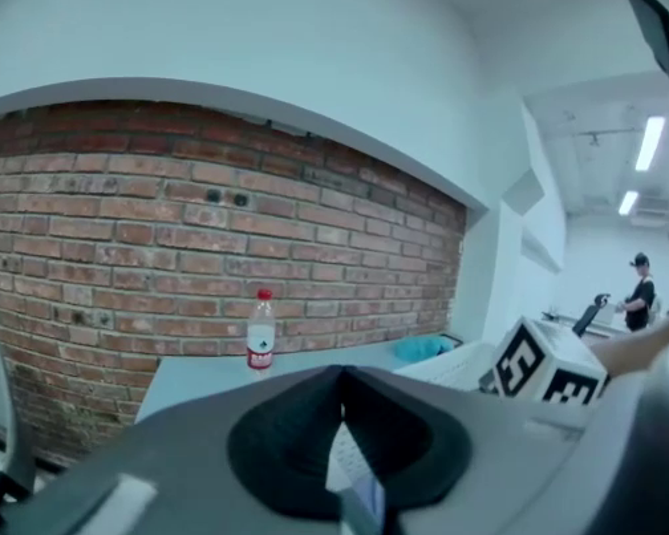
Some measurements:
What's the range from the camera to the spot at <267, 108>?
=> The spot at <267, 108> sits about 40.0 cm away.
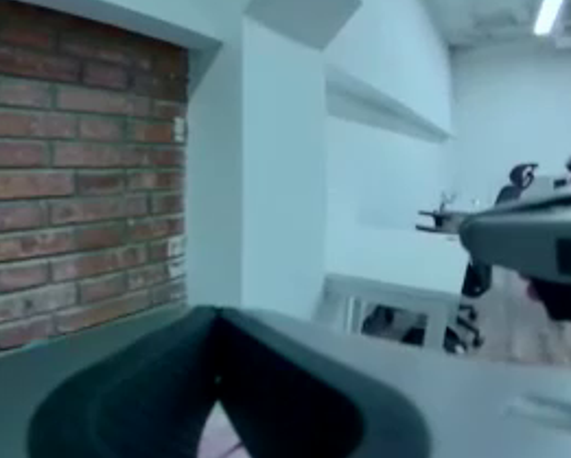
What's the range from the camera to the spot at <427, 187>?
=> The spot at <427, 187> sits about 361.8 cm away.
